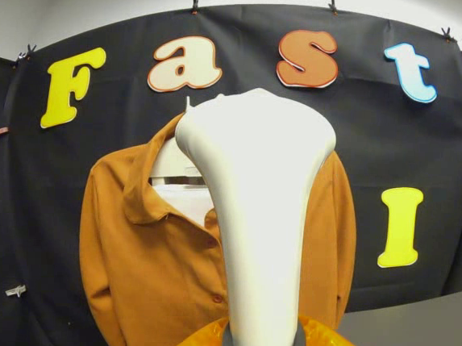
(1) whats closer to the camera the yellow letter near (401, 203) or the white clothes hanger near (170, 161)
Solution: white clothes hanger
